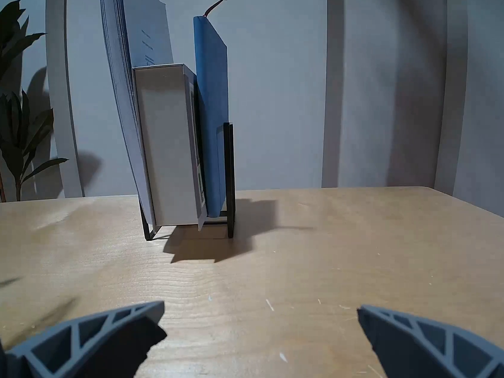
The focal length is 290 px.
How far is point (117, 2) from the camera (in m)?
0.217
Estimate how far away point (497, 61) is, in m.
1.343
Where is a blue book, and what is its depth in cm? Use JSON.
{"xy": [210, 49], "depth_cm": 28.6}
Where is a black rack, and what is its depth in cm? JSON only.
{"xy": [229, 214], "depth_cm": 36.8}
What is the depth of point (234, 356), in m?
0.185
